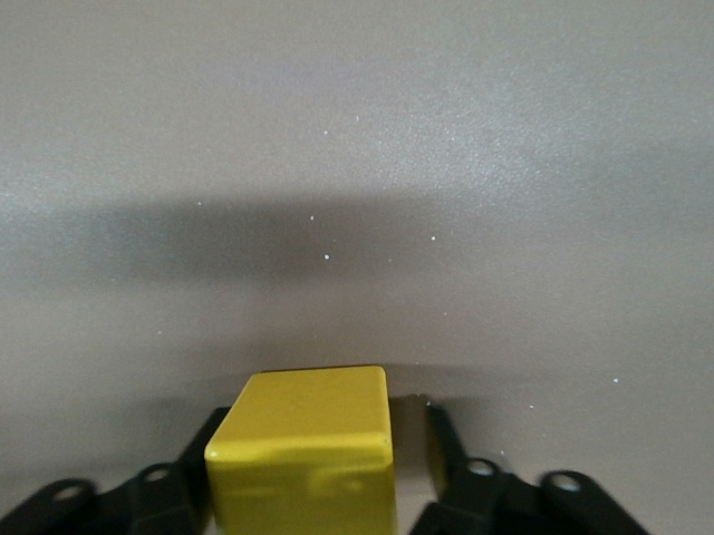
Q1. How far is the surface at (366, 353) from where the picture was taken? (in cm)
A1. About 15.9 centimeters from the camera.

Q2. Depth of the surface at (20, 231) from the viewer? (in cm)
A2. Roughly 15.4 centimeters.

Q3. I need to know: is the surface at (279, 293) over 20 centimeters from the camera?
A3. No.

Q4. Can you tell how far the surface at (413, 183) is from the camera? (in cm)
A4. Close to 14.8 centimeters.

